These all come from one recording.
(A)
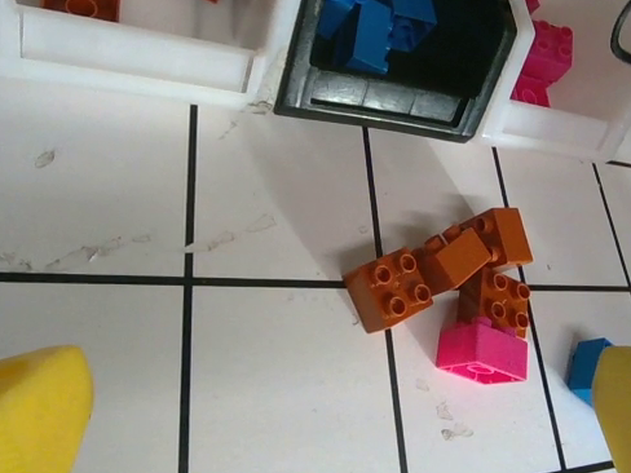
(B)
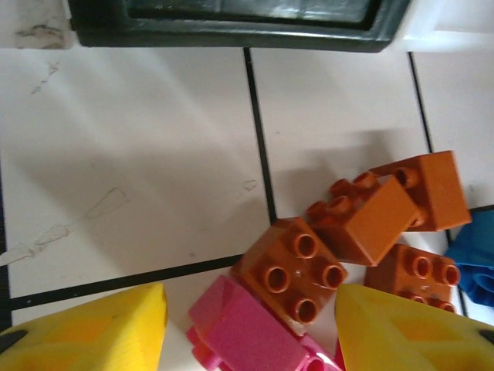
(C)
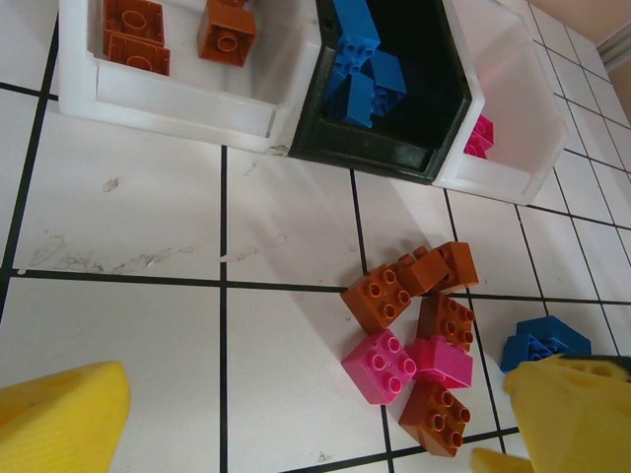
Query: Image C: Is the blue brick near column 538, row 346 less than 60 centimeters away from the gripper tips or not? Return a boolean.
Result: true
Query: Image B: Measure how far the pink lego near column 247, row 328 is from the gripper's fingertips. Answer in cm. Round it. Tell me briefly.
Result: Roughly 1 centimeter.
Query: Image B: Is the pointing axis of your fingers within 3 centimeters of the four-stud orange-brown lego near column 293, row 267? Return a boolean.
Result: true
